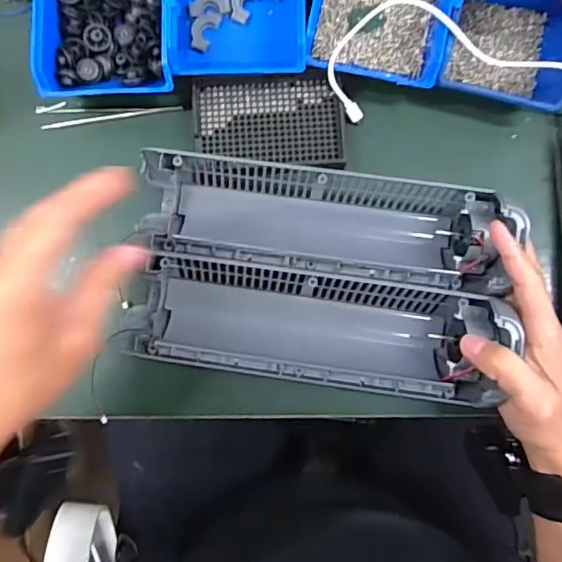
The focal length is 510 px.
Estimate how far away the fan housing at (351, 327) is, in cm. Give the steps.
Opposite edges: (149, 291), (522, 347)
True size ≈ 31.2 cm
Size in the image = √((522 − 149)² + (347 − 291)²) = 377 px
Distance from the camera = focal length × true size / size in the image = 510 × 31.2 / 377 = 42.2 cm
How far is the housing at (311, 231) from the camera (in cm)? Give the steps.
Opposite edges: (142, 175), (528, 236)
True size ≈ 33.1 cm
Size in the image = √((528 − 142)² + (236 − 175)²) = 391 px
Distance from the camera = focal length × true size / size in the image = 510 × 33.1 / 391 = 43.2 cm
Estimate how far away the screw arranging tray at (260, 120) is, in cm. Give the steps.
Opposite edges: (193, 124), (344, 120)
True size ≈ 13.7 cm
Size in the image = √((344 − 193)² + (124 − 120)²) = 151 px
Distance from the camera = focal length × true size / size in the image = 510 × 13.7 / 151 = 46.3 cm
